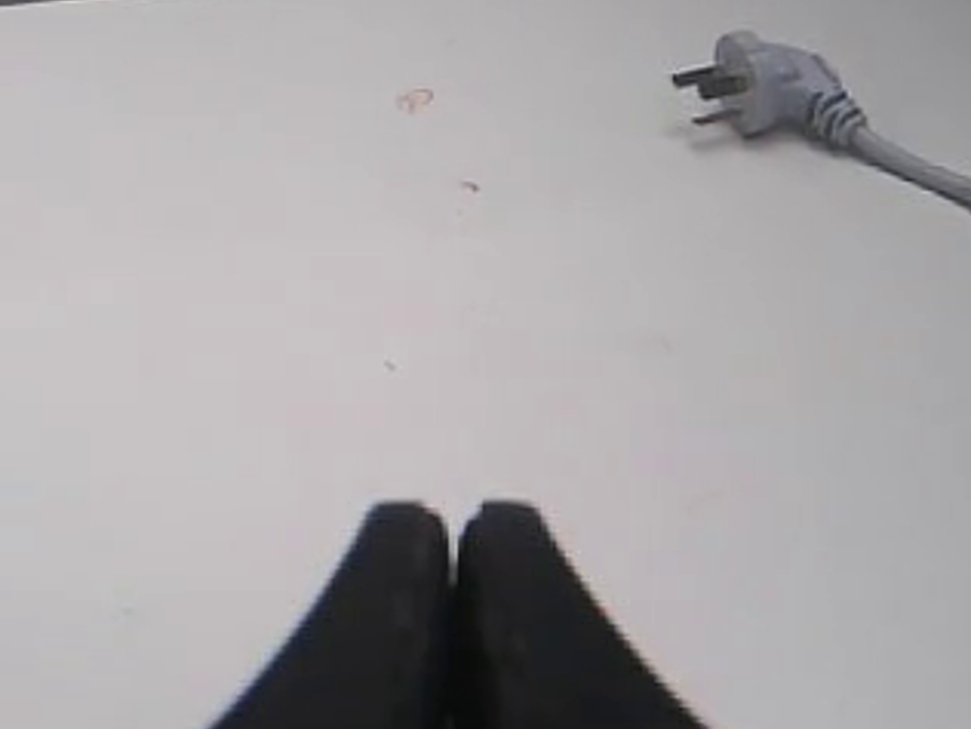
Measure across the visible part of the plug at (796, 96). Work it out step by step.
Physical size ≈ 5.9 cm
Endpoints: (691, 69), (861, 114)
Size in pixels = √((861 - 691)² + (114 - 69)²) = 176 px
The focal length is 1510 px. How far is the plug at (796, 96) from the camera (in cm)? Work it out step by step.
Depth = focal length · physical size / size in pixels = 1510 · 5.9 / 176 = 50.6 cm
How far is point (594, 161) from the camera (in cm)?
52.1
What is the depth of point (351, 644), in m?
0.09
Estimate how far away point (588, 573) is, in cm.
36.1
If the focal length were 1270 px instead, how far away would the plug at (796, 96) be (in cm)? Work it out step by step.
Depth = focal length · physical size / size in pixels = 1270 · 5.9 / 176 = 42.6 cm
